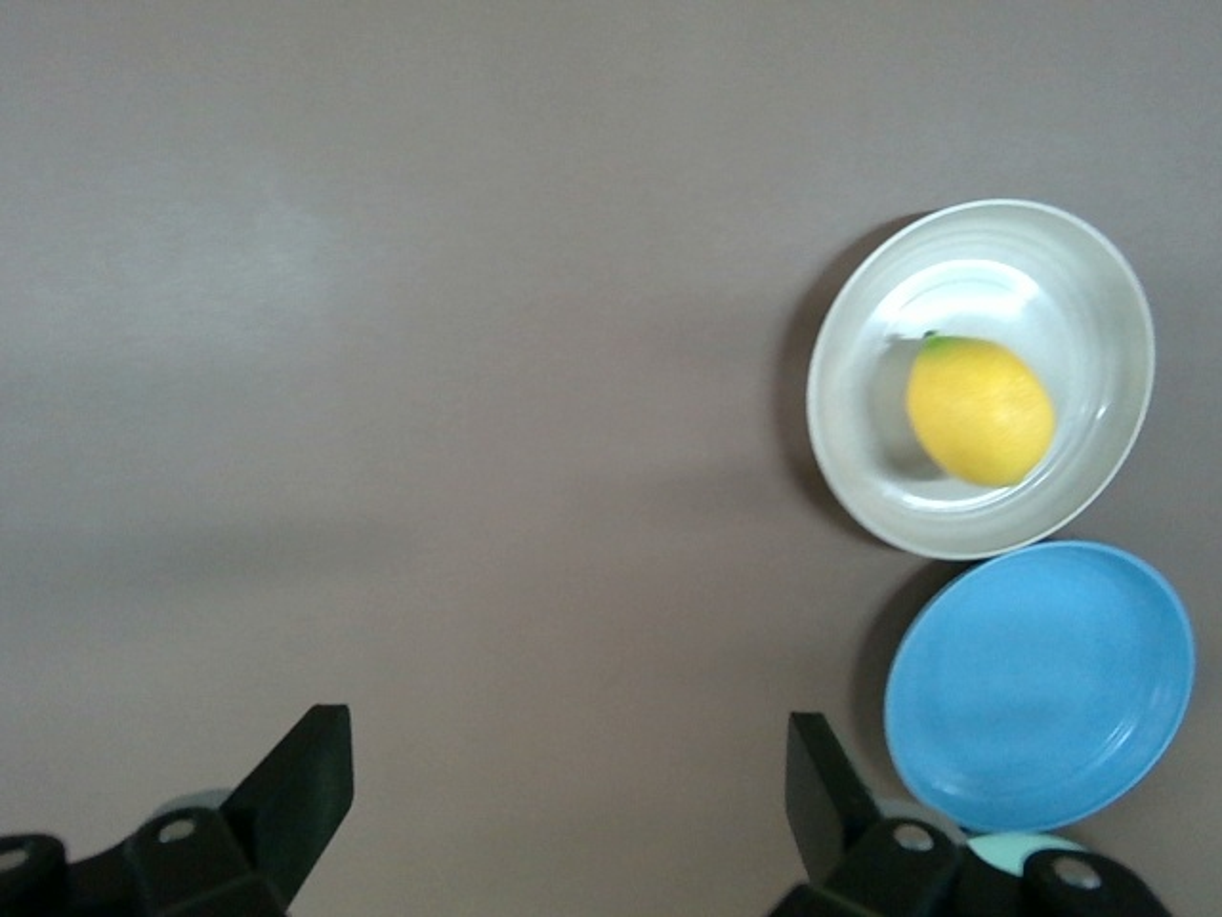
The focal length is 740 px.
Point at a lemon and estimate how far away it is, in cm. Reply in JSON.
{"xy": [982, 415], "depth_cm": 36.5}
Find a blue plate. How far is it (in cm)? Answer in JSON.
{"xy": [1041, 679], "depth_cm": 46.9}
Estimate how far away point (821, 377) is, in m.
0.403
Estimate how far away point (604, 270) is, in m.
0.397
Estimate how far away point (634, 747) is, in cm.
46.1
